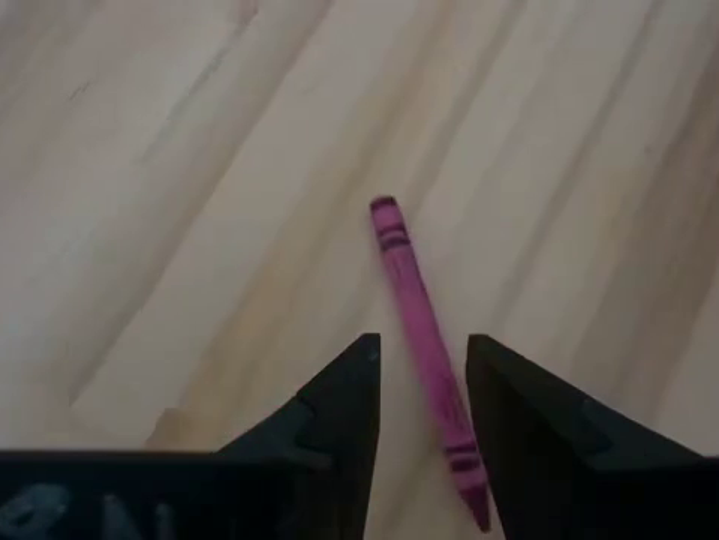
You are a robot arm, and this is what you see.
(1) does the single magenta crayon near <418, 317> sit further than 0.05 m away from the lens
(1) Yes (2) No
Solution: (1) Yes
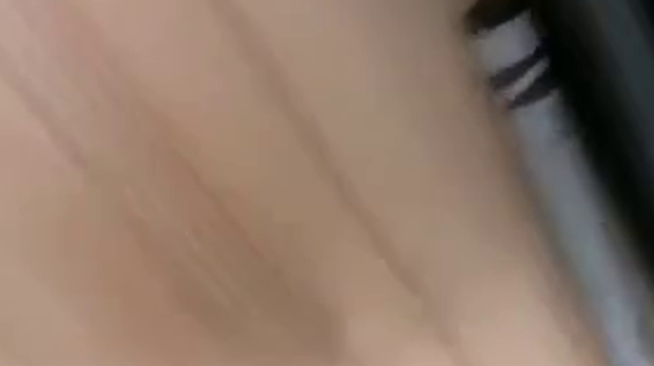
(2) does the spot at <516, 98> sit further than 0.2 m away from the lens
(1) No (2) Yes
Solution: (1) No
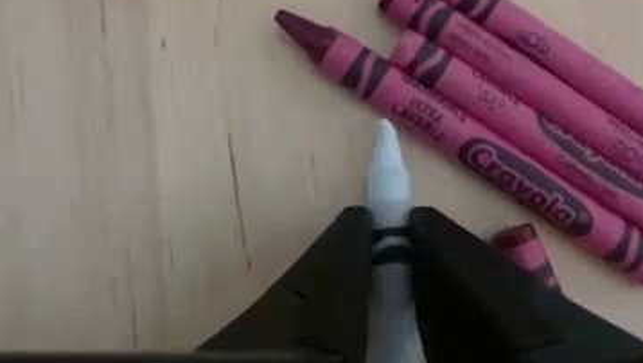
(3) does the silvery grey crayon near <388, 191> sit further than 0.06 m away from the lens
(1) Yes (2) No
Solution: (1) Yes
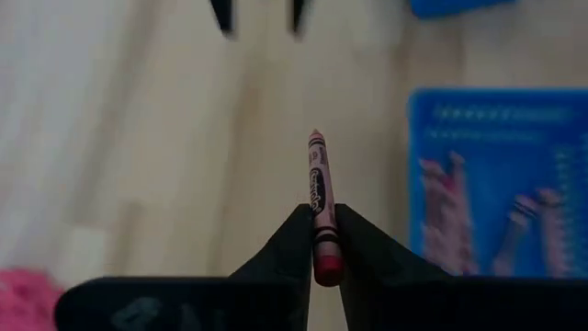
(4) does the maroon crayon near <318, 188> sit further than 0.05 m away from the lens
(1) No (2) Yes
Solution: (2) Yes
